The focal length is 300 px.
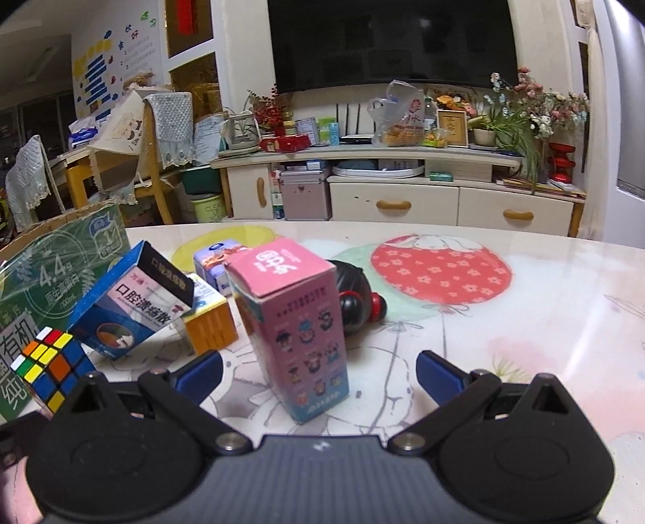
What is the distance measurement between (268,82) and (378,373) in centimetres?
166.0

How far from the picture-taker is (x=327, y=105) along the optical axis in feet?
4.384

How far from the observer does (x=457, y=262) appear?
28.0cm

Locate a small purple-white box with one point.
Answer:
[219, 262]

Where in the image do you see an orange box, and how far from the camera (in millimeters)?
(210, 322), 194 millimeters

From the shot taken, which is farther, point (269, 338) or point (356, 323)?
point (356, 323)

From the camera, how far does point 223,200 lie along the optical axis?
5.145 feet

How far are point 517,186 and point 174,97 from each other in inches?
68.77

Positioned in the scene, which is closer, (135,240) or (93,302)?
(93,302)

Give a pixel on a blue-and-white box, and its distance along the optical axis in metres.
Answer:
(129, 310), 0.167 metres

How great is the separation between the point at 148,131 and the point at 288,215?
881mm

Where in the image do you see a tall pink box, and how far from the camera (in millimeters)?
(296, 322), 119 millimeters

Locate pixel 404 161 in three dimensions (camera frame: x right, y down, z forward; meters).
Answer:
(0.347, -0.517, 1.173)

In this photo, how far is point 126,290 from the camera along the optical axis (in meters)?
0.156

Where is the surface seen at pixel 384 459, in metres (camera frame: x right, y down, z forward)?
(0.012, 0.034, 0.050)

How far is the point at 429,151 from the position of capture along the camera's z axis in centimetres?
106.0

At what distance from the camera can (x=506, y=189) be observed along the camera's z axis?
39.79 inches

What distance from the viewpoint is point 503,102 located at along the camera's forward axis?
0.986m

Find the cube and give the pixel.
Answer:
[50, 364]

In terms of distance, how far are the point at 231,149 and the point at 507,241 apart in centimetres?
141.6

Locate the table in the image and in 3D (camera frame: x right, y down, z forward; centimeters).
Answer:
(524, 343), at (14.4, 4.3, 17.6)

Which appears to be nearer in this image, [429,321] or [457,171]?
[429,321]

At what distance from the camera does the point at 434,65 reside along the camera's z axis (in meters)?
1.036
